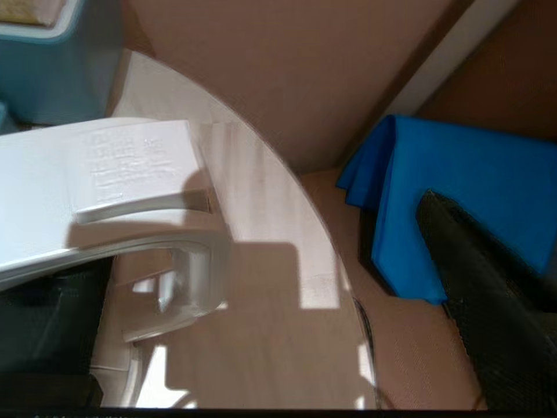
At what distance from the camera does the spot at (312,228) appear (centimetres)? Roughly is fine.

approx. 26 centimetres

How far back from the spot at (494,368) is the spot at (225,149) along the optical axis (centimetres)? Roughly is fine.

approx. 19 centimetres

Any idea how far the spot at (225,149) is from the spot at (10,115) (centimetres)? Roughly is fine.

approx. 15 centimetres

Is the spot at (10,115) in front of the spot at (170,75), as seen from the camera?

yep

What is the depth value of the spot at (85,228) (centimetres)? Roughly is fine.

approx. 8 centimetres

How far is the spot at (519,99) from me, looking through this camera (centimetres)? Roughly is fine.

approx. 49 centimetres

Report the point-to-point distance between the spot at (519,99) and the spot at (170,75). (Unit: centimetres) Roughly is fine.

approx. 43 centimetres

